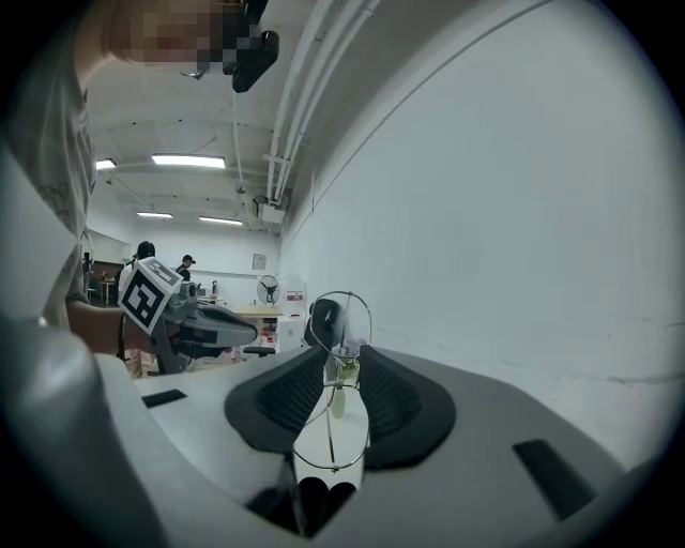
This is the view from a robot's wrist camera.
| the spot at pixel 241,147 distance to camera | 2.07 metres |
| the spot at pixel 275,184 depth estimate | 2.26 metres |
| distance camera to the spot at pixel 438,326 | 0.42 metres |
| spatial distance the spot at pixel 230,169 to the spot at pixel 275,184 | 1.26 metres |
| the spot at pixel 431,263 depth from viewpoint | 0.46 metres |
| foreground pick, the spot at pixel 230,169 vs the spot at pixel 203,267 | The spot at pixel 230,169 |
